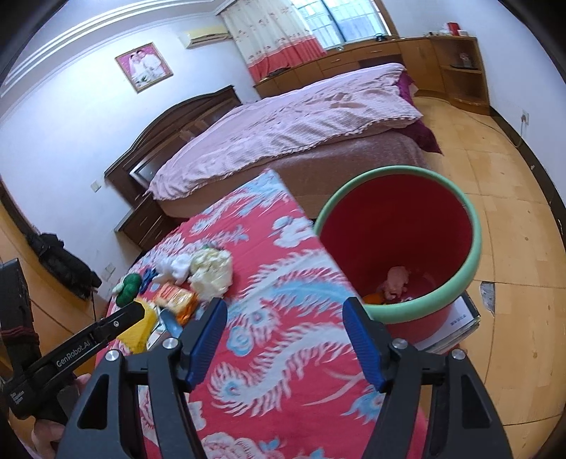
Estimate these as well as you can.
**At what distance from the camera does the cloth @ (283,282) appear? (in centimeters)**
23.4

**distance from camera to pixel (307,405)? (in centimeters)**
13.5

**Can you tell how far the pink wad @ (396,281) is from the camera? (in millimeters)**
411

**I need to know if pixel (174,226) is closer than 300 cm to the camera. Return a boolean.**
true

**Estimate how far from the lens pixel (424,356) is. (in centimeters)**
6.8

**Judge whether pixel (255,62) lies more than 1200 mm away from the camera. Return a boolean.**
true

